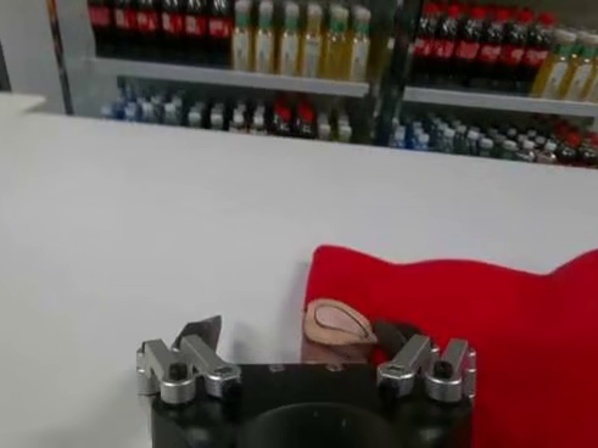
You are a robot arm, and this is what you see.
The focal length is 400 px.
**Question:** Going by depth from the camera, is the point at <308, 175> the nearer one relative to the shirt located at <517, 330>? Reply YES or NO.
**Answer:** NO

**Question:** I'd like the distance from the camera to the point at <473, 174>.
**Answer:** I'd estimate 51.5 centimeters.

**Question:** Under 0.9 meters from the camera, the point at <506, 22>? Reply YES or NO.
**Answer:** NO

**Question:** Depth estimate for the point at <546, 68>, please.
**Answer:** 131.2 centimeters or so.

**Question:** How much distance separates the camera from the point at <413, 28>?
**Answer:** Close to 112.8 centimeters.

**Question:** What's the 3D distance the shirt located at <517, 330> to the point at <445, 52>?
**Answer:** Somewhere around 119.7 centimeters.

